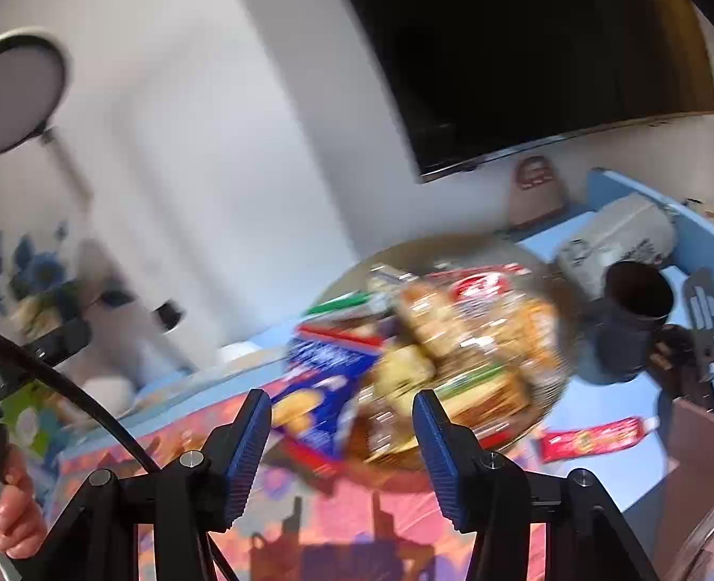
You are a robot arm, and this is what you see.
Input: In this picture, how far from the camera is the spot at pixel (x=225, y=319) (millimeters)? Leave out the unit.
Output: 481
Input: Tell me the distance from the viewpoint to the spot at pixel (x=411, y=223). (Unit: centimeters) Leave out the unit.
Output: 46
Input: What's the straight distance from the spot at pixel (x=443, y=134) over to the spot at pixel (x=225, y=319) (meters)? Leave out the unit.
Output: 0.40
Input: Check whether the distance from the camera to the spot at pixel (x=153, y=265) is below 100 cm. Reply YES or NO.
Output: YES.
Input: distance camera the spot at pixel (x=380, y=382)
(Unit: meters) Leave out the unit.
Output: 0.23
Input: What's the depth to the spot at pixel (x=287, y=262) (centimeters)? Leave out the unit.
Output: 46
